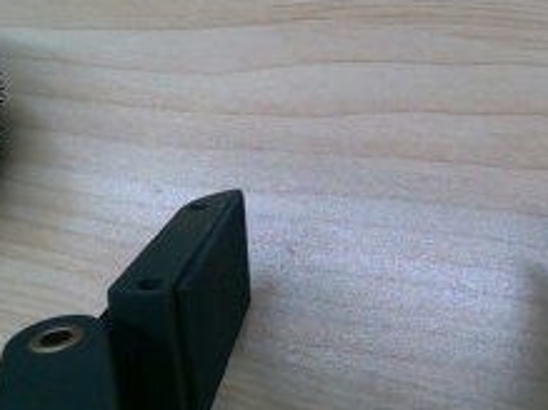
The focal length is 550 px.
Say the depth of pixel x=391, y=31. Give it in inches. Round it. Leave out the unit. 6
Estimate the distance from the camera to pixel x=356, y=23. Give it in inches. Round it. Leave out the unit. 6
If you measured from the camera, would pixel x=68, y=133 or pixel x=304, y=238 be closer? pixel x=304, y=238
How far is pixel x=16, y=71 from me, looking through this camera (inches)? Round it. Leave out the unit. 6
Estimate how far from the lens pixel x=376, y=33 is. Give it in inches. Round it. Leave out the unit. 6
Please determine how far apart pixel x=11, y=158 and pixel x=376, y=33 are. Give it in inches. Round it. Leave out the unit. 4
From the camera, how far is pixel x=11, y=158 (inches)? Round it. Leave out the unit. 5
